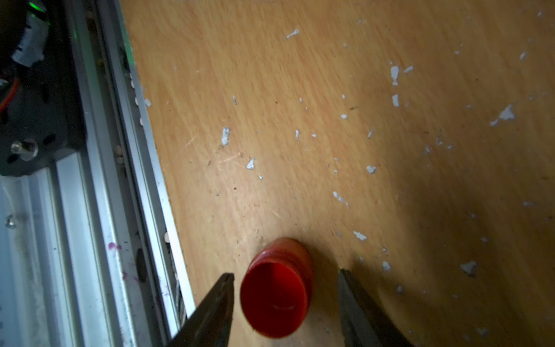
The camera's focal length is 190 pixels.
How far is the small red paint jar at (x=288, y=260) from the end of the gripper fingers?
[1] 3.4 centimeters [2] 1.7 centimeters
2
